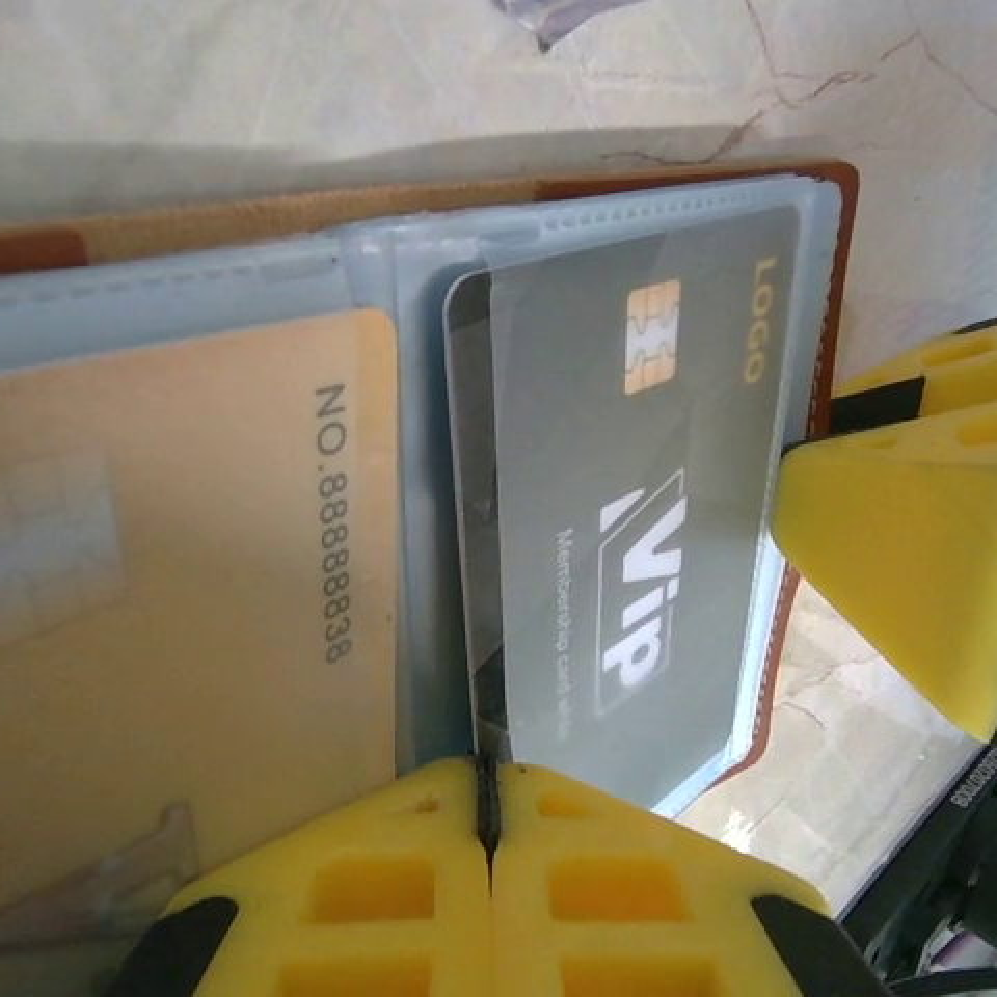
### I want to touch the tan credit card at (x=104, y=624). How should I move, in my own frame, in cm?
2.7 cm left, 4.1 cm up and 2.2 cm back to get there.

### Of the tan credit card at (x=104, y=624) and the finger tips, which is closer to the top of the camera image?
The tan credit card at (x=104, y=624) is nearer the top of the camera image than the finger tips.

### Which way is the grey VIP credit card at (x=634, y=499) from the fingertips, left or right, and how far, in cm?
1.6 cm right.

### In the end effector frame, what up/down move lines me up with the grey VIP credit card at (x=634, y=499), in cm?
3.2 cm up relative to the gripper axis.

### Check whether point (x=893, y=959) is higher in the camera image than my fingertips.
No.

